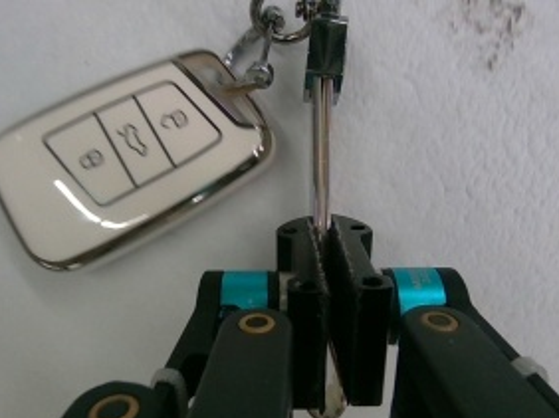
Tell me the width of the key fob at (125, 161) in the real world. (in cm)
4.4 centimeters
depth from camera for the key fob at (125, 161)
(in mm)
114 millimeters
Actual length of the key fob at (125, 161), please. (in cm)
7.2 centimeters
